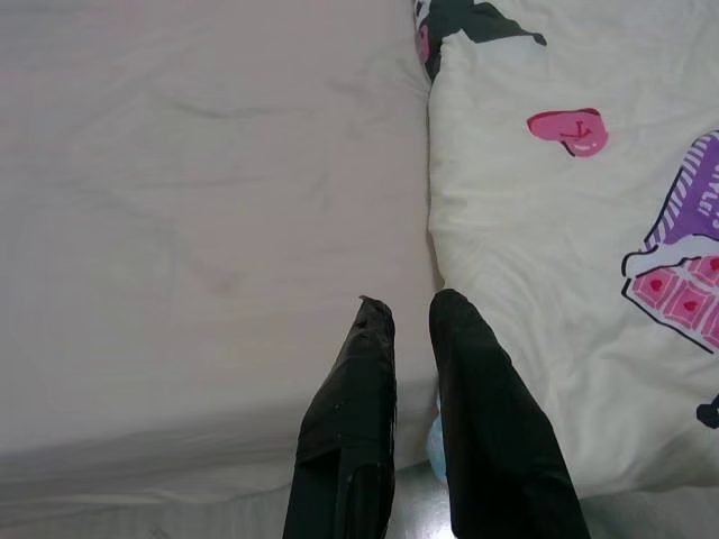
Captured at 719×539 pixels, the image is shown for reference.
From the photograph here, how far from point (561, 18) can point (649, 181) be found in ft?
0.737

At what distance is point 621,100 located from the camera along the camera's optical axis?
0.417 metres

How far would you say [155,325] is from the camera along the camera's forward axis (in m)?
0.423

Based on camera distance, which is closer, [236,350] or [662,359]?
[662,359]

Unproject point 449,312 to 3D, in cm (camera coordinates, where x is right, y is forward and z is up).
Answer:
(1.7, 9.2, -0.8)

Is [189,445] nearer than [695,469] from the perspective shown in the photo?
No

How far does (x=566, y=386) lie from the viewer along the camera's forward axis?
1.002ft

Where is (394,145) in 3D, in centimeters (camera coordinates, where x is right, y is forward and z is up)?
(3.1, 48.3, 13.0)

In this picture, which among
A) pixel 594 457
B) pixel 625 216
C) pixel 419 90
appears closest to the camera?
pixel 594 457

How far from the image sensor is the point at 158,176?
19.87 inches

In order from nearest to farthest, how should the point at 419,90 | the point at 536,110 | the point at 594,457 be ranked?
the point at 594,457 < the point at 536,110 < the point at 419,90

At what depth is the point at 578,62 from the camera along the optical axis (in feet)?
1.470

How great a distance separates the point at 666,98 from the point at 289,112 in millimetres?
376

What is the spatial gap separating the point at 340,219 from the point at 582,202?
21.3 centimetres

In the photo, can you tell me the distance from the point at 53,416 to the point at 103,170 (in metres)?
0.269

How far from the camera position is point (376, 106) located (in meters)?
0.514

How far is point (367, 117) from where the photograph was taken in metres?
0.509

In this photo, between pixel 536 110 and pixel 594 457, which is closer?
pixel 594 457

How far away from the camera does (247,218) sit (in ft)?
1.527

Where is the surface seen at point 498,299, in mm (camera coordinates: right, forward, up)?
(96, 332, -21)

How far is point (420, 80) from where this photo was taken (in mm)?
521

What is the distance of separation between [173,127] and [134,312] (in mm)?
235

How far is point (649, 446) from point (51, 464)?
0.475 m
